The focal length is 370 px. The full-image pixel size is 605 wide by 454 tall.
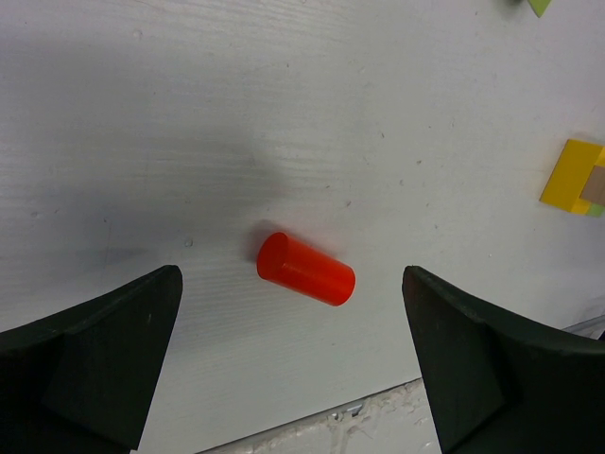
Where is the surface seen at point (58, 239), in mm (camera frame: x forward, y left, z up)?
(141, 97, -4)

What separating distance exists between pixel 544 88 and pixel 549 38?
0.097 ft

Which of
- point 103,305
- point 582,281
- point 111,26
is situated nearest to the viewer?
point 103,305

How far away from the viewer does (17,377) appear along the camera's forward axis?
2.59 inches

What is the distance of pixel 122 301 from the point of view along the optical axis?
103 mm

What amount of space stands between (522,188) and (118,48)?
265 millimetres

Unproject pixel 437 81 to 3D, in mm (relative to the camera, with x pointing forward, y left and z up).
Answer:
(193, -68, 78)

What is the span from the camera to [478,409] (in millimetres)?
85

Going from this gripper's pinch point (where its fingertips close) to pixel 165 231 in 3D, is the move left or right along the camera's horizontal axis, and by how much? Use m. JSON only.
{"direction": "left", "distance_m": 0.054}

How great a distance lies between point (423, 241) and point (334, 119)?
110 millimetres

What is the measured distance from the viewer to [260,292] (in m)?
0.197

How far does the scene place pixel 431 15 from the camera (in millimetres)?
176

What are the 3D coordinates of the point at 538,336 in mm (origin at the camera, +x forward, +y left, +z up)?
(75, -47, -22)

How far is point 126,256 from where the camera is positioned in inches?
6.16

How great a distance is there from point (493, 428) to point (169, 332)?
10.9cm

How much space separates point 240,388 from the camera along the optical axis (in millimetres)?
219

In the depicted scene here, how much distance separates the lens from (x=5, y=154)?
0.405 ft

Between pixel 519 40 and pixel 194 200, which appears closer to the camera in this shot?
pixel 194 200

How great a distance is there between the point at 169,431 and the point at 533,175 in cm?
29.5

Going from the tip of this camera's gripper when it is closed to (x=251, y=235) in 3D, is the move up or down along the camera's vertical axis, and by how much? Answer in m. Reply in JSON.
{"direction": "up", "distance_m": 0.021}

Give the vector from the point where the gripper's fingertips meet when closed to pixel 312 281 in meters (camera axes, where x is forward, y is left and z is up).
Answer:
(0.034, -0.010, -0.001)

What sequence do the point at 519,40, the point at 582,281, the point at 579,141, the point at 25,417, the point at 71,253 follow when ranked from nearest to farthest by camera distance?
the point at 25,417 < the point at 71,253 < the point at 519,40 < the point at 579,141 < the point at 582,281

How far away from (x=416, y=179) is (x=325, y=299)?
0.088 metres

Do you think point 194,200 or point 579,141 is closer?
point 194,200

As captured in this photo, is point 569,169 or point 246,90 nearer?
point 246,90

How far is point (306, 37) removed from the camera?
15.3 cm

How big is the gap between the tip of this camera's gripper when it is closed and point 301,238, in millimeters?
51
